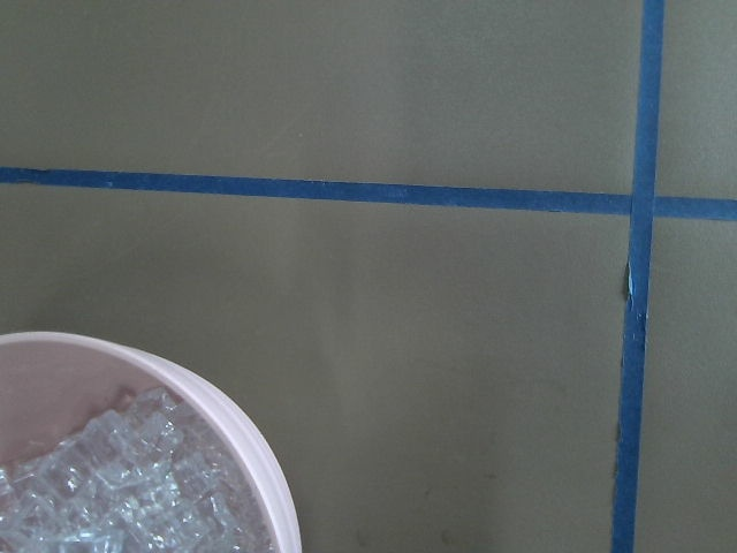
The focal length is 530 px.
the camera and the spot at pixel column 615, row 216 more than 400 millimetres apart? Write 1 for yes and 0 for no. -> 0
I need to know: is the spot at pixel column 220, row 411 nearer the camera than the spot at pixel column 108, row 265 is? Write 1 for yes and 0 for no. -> 1
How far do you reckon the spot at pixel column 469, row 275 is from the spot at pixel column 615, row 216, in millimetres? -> 77 millimetres
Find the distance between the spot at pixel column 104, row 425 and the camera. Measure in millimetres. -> 255 millimetres
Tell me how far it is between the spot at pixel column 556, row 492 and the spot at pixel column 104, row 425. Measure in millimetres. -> 221 millimetres
